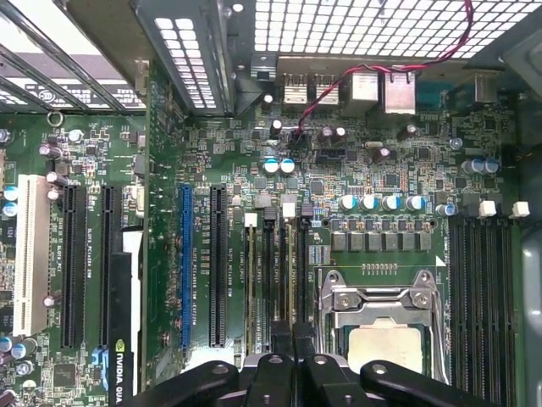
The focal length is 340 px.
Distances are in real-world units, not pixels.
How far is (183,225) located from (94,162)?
66mm

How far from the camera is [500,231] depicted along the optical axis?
0.201 metres

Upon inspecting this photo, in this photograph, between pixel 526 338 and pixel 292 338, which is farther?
pixel 526 338

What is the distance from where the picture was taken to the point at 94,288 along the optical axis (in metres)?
0.191

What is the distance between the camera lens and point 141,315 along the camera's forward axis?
127mm

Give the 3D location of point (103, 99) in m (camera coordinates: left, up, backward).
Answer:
(0.088, 0.058, -0.177)

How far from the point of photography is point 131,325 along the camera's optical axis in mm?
124

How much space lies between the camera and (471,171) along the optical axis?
0.663 feet

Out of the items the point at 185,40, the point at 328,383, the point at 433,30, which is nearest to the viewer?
the point at 328,383

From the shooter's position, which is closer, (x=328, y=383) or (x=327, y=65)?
(x=328, y=383)

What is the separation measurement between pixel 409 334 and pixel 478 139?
0.127 meters

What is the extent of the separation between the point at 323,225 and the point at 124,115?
13.4 cm

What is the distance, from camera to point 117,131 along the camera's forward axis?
196 millimetres

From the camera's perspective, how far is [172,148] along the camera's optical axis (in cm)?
15.8

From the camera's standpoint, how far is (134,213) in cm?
19.4

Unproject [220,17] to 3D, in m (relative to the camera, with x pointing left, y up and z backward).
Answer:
(0.016, 0.064, -0.111)

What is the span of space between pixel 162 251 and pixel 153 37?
0.083 meters

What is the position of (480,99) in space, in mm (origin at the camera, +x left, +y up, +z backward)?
(-117, 60, -184)

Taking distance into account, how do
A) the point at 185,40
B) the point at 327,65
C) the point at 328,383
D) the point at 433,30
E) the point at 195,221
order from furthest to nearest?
the point at 195,221 > the point at 327,65 > the point at 433,30 > the point at 185,40 > the point at 328,383

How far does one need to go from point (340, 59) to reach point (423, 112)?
0.237ft

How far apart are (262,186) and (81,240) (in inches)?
4.25

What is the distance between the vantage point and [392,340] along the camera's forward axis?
0.192 meters

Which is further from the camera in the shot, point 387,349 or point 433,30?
point 387,349
